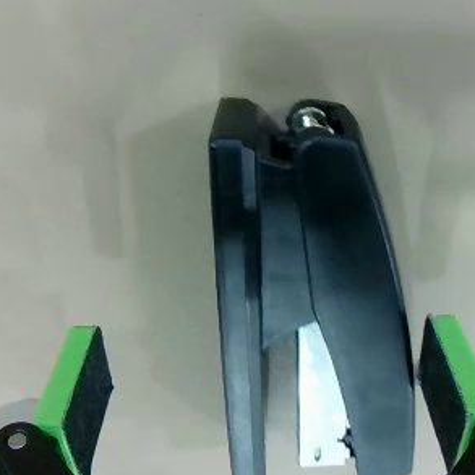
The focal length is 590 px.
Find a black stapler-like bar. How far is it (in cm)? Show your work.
Location: (307, 268)
Edges: (219, 303), (401, 288)
Span in pixels = √((401 − 219)² + (303 − 288)²) = 183 px
Real span ≈ 4.1 cm
Distance from the camera = focal length × real span ÷ span in pixels = 590 × 4.1 ÷ 183 = 13.2 cm
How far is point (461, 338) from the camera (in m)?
0.132
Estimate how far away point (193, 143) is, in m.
0.151
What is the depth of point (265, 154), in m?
0.122
